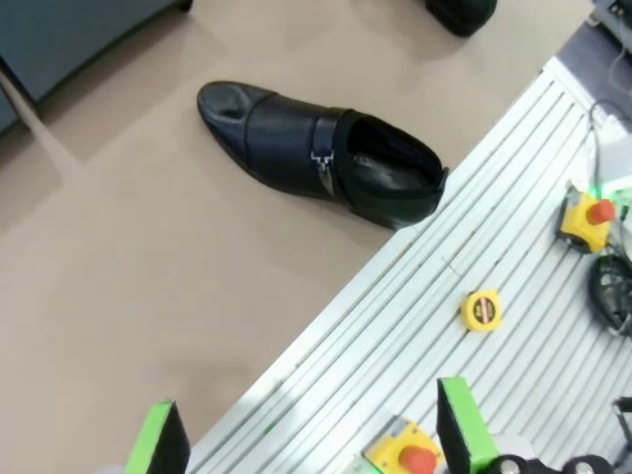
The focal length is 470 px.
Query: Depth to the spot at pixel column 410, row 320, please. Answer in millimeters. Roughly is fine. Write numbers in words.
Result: Six hundred forty-five millimetres
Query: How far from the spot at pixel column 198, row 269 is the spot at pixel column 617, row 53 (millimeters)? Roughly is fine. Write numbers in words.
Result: Two thousand six hundred forty-four millimetres
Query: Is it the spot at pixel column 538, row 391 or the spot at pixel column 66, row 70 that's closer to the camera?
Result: The spot at pixel column 66, row 70
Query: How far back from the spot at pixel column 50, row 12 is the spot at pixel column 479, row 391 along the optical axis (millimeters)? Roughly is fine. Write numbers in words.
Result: Two hundred thirty-six millimetres
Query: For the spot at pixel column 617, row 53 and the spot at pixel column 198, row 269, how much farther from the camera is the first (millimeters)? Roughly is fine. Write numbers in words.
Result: One thousand six hundred twenty-two millimetres
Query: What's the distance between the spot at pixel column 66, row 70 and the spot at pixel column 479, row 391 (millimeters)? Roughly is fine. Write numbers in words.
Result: Six hundred eighty-one millimetres
